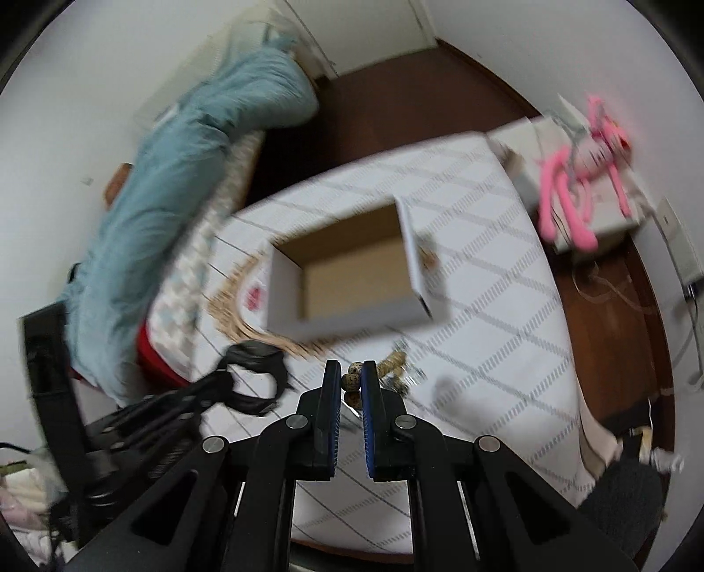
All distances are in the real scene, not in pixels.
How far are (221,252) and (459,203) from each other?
1.511 ft

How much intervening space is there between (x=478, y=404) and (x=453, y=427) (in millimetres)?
35

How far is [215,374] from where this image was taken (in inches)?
7.16

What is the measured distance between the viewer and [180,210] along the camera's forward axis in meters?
0.537

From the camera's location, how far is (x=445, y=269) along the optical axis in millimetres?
308

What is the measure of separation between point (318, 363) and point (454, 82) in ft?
5.448

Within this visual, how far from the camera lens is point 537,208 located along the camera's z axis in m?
0.550

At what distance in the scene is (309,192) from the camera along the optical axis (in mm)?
465

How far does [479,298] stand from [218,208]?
24.89 inches

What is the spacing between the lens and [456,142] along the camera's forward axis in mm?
369

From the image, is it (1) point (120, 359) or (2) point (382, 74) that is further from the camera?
(2) point (382, 74)

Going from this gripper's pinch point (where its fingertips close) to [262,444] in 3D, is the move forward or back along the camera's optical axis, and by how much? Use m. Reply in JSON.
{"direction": "back", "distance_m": 0.065}

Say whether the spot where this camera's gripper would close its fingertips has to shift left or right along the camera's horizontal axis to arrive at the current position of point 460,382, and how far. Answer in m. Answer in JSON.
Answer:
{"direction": "right", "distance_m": 0.113}

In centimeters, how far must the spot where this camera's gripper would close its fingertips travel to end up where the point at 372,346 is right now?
18.7

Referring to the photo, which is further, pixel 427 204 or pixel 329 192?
pixel 329 192

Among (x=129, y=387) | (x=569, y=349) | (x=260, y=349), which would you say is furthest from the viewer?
(x=129, y=387)

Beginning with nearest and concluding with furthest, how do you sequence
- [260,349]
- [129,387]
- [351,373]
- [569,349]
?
1. [351,373]
2. [260,349]
3. [569,349]
4. [129,387]

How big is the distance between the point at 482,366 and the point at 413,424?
0.712ft

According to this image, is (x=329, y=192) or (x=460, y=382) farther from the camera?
(x=329, y=192)

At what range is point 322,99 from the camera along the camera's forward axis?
1.576 metres

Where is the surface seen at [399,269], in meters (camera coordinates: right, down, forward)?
(0.061, -0.036, 0.330)

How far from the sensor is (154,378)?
0.583m

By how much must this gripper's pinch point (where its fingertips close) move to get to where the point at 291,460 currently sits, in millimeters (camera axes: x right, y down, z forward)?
(-17, 7, -67)

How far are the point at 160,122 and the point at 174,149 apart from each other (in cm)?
169.9

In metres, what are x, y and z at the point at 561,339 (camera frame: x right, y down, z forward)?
(0.222, 0.042, 0.220)

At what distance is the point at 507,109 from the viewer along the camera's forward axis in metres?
0.893

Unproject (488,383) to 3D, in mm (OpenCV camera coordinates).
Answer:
(142, 86, 244)
